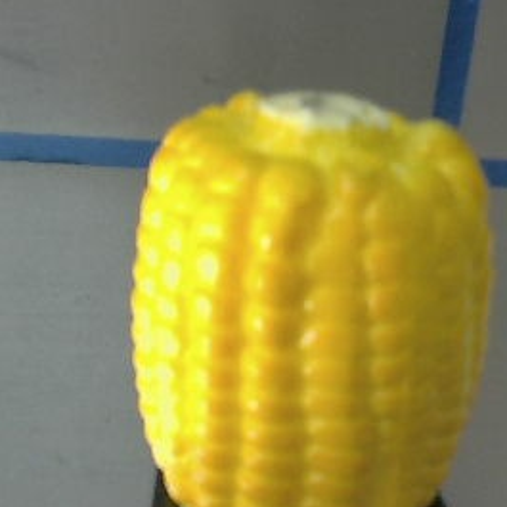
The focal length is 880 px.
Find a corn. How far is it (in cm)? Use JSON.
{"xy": [316, 243], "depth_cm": 10.7}
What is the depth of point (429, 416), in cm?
11.7
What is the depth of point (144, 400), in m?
0.129
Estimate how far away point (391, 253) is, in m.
0.107
